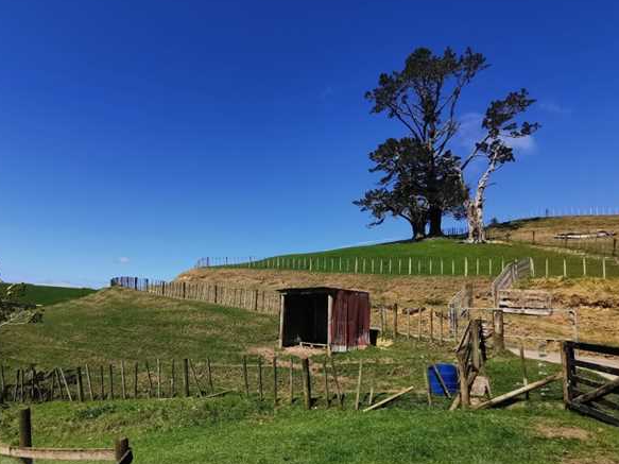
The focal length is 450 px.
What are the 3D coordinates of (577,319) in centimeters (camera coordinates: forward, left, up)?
(2391, -1325, -448)

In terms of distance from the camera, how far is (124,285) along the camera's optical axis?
51.8 meters

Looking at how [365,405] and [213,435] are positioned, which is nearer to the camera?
[213,435]

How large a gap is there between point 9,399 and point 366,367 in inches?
539

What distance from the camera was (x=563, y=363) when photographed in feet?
32.7

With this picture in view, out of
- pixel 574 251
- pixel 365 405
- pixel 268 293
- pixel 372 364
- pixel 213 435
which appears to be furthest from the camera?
pixel 574 251

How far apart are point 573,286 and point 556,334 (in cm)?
708

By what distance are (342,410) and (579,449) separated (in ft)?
17.7

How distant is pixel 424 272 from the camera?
1716 inches

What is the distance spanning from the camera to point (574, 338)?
21.0 metres

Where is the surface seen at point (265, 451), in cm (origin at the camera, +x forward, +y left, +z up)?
(792, 81, -406)

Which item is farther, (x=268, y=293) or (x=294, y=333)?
(x=268, y=293)

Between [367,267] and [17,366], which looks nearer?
[17,366]

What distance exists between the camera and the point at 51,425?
11964 mm

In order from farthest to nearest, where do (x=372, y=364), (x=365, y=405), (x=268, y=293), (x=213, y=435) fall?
(x=268, y=293) → (x=372, y=364) → (x=365, y=405) → (x=213, y=435)

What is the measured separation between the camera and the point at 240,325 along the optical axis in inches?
1169

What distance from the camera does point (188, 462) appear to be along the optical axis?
25.1 feet

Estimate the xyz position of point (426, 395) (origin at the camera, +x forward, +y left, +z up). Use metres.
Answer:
(12.35, -3.13, -4.49)

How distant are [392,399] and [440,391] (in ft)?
6.51

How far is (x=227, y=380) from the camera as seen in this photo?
53.2 feet

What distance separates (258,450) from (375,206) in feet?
190

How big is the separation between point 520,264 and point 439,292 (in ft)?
26.2

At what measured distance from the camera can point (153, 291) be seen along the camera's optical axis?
4843 centimetres
